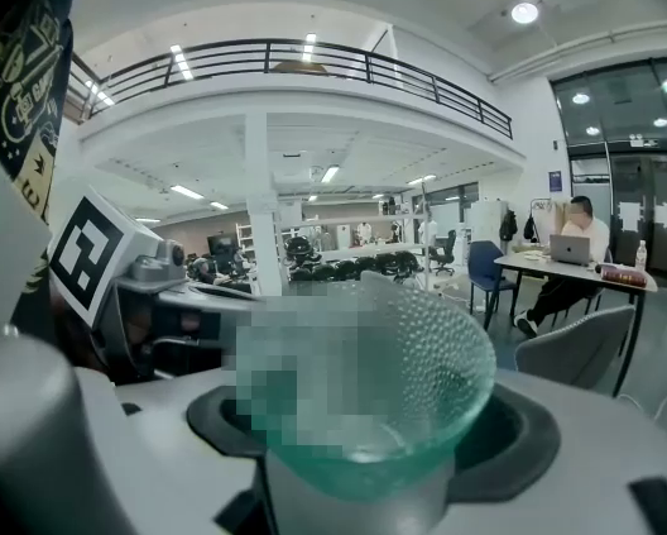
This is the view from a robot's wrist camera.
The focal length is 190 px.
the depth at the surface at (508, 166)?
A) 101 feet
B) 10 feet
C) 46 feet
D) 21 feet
B

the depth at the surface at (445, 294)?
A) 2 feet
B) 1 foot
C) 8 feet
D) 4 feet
C

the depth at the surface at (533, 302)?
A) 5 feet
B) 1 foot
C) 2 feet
A

